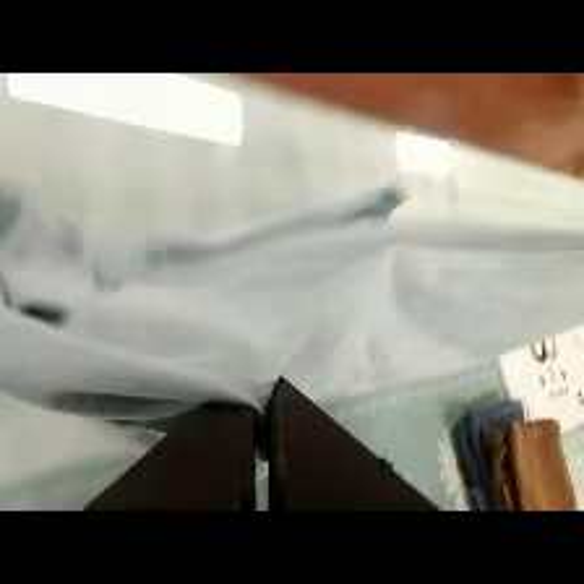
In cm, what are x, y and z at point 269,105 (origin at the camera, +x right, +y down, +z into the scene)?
(-0.3, -24.1, 76.7)

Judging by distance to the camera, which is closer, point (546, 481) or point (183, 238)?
point (183, 238)

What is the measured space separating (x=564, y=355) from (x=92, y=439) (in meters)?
0.880

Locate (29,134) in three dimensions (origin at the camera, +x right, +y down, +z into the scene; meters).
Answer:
(-0.213, -0.148, 0.550)

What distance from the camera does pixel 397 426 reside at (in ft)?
2.571

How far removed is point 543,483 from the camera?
850mm

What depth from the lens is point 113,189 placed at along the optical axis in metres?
0.590

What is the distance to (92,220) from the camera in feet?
1.858

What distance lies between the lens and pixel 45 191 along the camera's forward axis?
54.4 cm

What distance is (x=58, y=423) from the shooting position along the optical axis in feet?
1.656

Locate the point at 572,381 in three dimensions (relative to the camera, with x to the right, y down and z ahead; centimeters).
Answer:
(52.5, 14.0, 109.4)

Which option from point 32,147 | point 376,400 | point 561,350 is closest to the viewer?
point 32,147

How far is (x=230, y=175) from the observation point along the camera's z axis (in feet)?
2.272

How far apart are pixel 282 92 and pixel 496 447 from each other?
550mm

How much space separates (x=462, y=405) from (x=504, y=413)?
0.073 meters

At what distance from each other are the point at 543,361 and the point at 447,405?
288mm

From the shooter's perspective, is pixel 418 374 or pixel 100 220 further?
pixel 418 374

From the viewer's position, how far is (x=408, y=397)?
812 mm

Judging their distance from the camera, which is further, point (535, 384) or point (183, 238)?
point (535, 384)

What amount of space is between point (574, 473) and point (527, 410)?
0.151 metres

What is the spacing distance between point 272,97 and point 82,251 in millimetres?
349

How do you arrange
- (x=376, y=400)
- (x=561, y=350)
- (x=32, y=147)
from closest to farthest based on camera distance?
(x=32, y=147) → (x=376, y=400) → (x=561, y=350)

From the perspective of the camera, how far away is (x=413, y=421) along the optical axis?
806 millimetres
